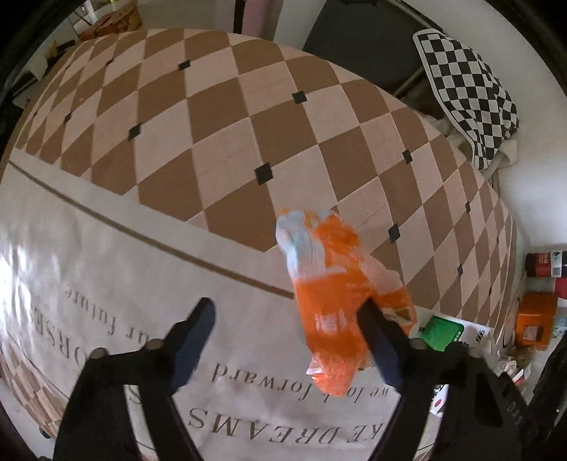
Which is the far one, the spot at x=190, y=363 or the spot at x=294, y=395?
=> Probably the spot at x=294, y=395.
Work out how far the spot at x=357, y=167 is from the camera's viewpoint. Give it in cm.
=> 18.9 centimetres, roughly.
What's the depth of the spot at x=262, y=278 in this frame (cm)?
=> It's about 16.4 centimetres away.
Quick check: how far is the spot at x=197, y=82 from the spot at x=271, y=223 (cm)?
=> ~16.5 centimetres
